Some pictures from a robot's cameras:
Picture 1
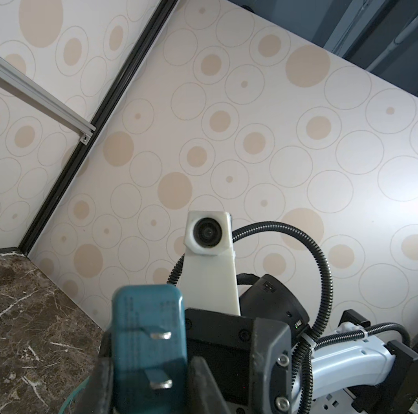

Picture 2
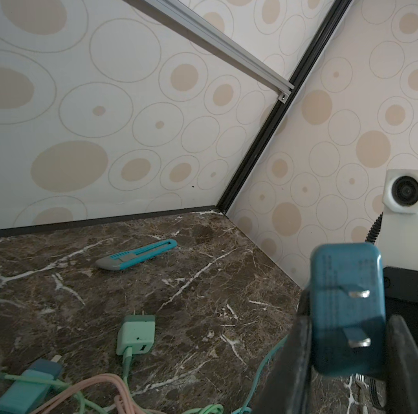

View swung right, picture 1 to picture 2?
no
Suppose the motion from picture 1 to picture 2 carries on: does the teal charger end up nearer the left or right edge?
right
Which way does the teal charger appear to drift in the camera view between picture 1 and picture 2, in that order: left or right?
right
